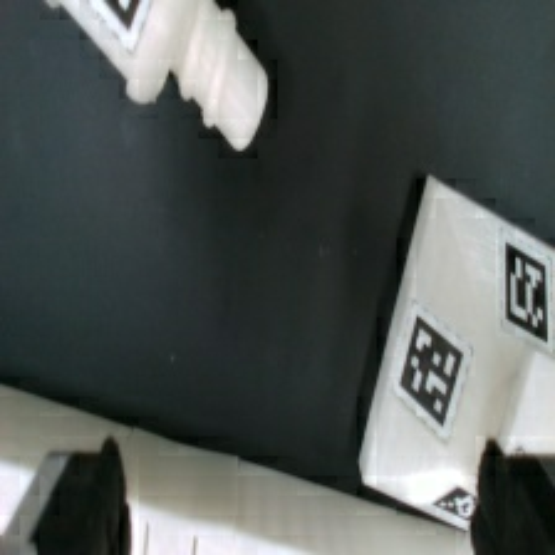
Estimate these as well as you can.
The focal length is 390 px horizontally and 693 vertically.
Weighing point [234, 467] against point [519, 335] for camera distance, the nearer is point [519, 335].
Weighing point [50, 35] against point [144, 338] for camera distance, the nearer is point [50, 35].
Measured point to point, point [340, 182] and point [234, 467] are 92 mm apart.
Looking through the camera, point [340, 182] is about 174 mm away.
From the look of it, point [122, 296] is 178 mm from the camera.
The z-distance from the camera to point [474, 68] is 167 mm.
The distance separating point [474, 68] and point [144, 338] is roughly 161 mm.
